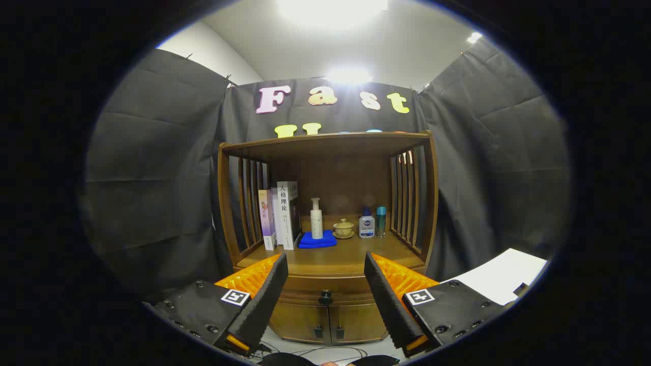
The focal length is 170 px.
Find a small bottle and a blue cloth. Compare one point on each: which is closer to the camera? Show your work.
Small bottle: at (367, 221), depth ≈ 62.6 cm
Blue cloth: at (308, 243), depth ≈ 56.4 cm
Compare the depths: 56.4 < 62.6
Answer: blue cloth
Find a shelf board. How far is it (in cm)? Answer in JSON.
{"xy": [378, 144], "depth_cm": 45.2}
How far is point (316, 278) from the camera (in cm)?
36.8
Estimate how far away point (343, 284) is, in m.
0.366
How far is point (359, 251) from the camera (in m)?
0.517
